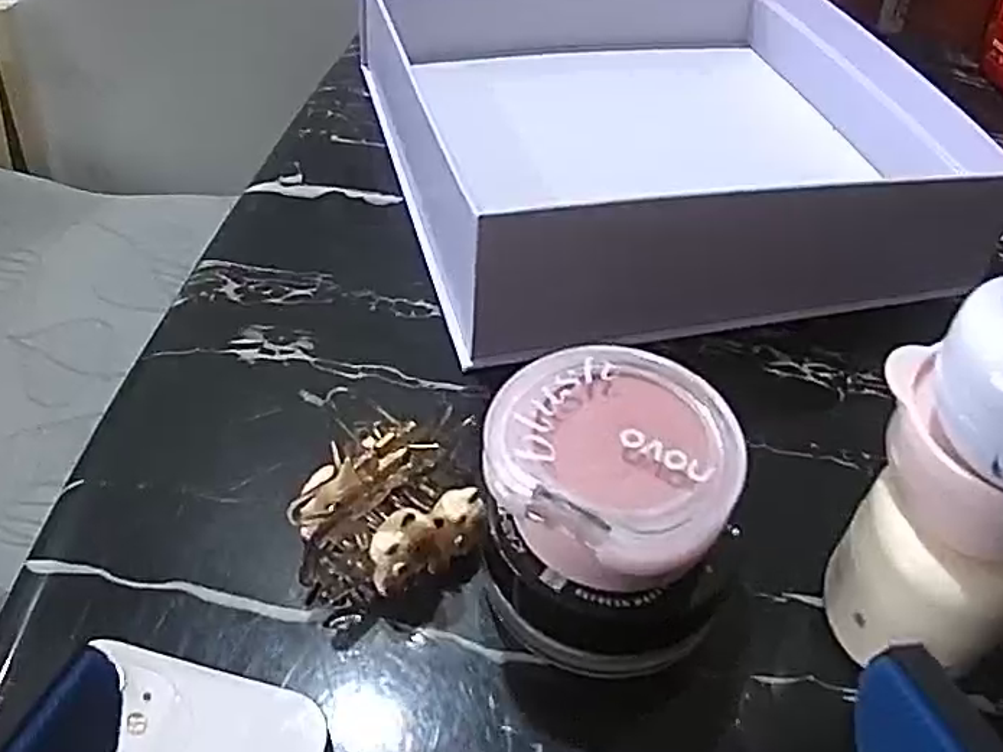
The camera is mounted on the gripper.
[request] If the gripper fingers can only open to 21 millimeters, is the blush jar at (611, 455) narrow enough to fit between them?
[1] No
[2] Yes
[reply] 1
[request] How far should the blush jar at (611, 455) move left/right, up/down and forward/back, in the camera's frame, to reach where the white box at (635, 130) is?
[1] left 41 millimeters, up 132 millimeters and forward 212 millimeters
[2] right 41 millimeters, down 132 millimeters and forward 212 millimeters
[3] left 41 millimeters, down 132 millimeters and forward 212 millimeters
[4] right 41 millimeters, up 132 millimeters and forward 212 millimeters
[reply] 4
